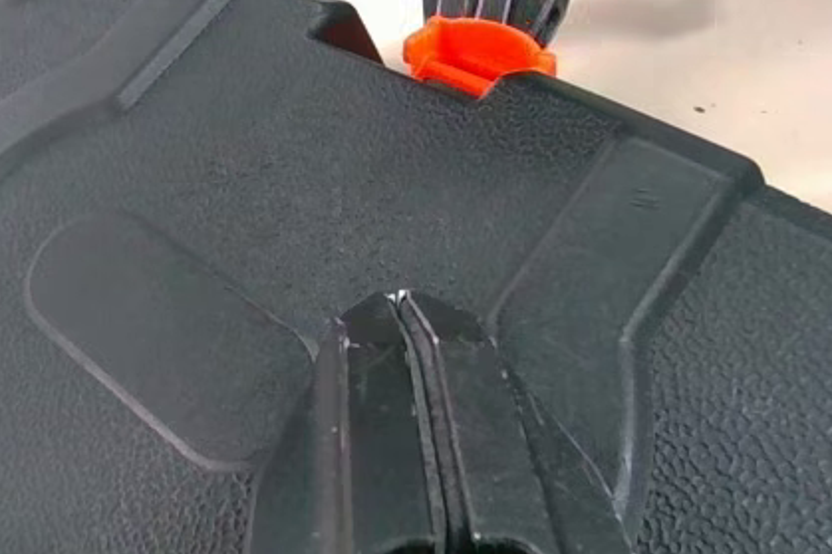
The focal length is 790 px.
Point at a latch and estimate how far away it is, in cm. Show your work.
Position in the image: (477, 50)
Endpoints: (403, 45), (556, 70)
Span in pixels = √((556 - 403)² + (70 - 45)²) = 155 px
Actual span ≈ 2.7 cm
Depth = focal length · actual span / span in pixels = 790 · 2.7 / 155 = 13.8 cm
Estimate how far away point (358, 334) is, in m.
0.088
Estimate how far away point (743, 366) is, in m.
0.096
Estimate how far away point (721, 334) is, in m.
0.098
